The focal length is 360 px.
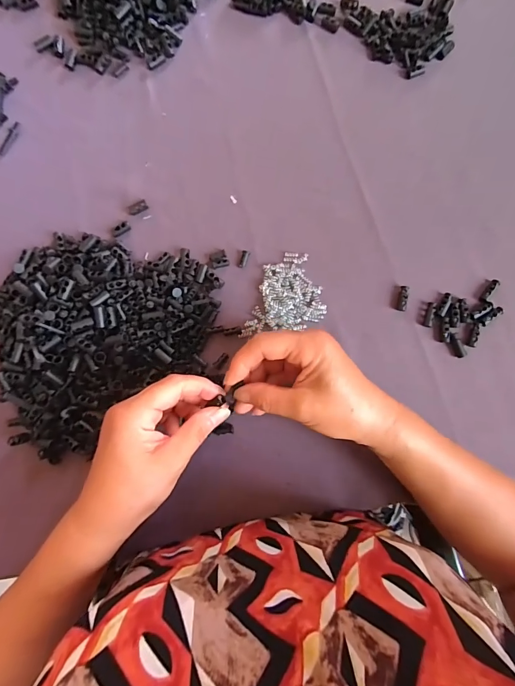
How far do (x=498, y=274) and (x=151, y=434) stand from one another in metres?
0.357

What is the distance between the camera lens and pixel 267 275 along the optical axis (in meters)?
0.350

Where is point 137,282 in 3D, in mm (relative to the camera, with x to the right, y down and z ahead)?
(-109, -57, 341)

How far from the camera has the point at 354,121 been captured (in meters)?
0.368

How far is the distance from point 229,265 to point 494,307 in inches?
10.43

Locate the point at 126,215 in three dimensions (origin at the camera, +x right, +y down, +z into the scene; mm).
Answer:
(-126, -126, 364)

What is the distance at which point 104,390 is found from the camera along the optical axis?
340 millimetres

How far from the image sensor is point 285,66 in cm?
37.3

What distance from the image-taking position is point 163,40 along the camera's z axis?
0.370 meters

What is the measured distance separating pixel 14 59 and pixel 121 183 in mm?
169

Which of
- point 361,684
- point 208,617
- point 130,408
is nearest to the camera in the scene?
point 361,684

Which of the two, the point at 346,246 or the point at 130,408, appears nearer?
the point at 130,408

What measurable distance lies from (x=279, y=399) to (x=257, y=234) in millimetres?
176

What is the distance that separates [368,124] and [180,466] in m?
0.375

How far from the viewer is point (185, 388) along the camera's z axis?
0.283 metres

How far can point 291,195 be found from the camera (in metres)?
0.363

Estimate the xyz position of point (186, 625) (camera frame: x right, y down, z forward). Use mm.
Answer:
(-41, 167, 221)

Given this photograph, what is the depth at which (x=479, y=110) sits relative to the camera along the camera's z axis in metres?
0.368

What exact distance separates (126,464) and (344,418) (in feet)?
0.508

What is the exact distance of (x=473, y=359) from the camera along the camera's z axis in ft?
1.112

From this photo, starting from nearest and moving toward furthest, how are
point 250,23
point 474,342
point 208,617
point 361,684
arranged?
point 361,684
point 208,617
point 474,342
point 250,23

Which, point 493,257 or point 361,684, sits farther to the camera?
point 493,257

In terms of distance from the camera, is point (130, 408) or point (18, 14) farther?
point (18, 14)
